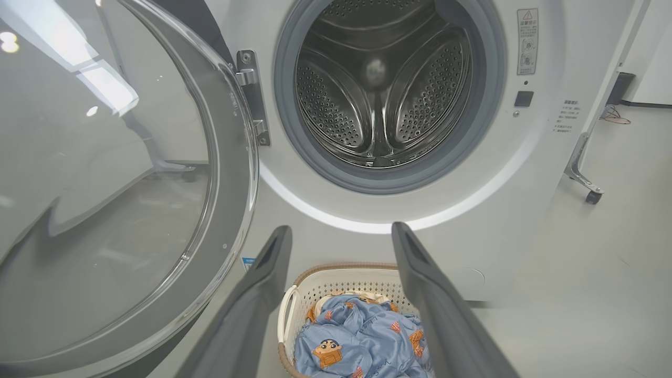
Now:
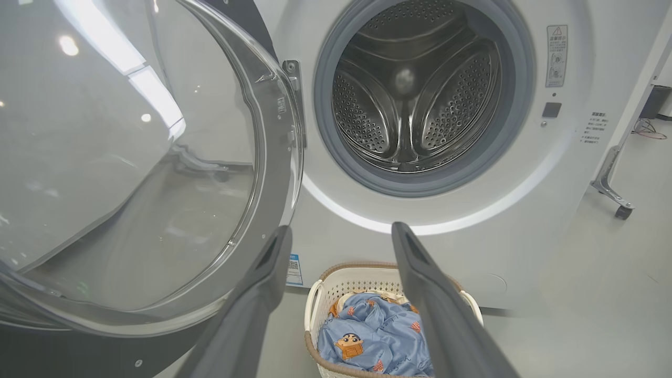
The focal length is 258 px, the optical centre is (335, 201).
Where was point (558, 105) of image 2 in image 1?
[530, 93]
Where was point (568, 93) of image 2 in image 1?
[539, 81]
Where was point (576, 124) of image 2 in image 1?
[548, 113]
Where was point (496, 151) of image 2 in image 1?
[470, 143]
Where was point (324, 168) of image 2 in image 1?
[292, 167]
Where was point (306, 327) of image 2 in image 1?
[280, 339]
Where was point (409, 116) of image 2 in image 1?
[382, 109]
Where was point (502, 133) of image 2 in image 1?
[475, 124]
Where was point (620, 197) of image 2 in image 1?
[590, 182]
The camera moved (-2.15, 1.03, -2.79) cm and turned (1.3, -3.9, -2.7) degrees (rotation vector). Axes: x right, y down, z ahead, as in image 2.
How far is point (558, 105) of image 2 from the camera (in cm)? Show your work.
Same point in image 1: (530, 93)
Lens distortion: too large to triangulate
Depth by eye ≈ 37.3 cm
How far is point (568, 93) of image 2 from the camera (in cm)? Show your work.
Same point in image 1: (539, 81)
Lens distortion: too large to triangulate
Depth by eye ≈ 36.2 cm
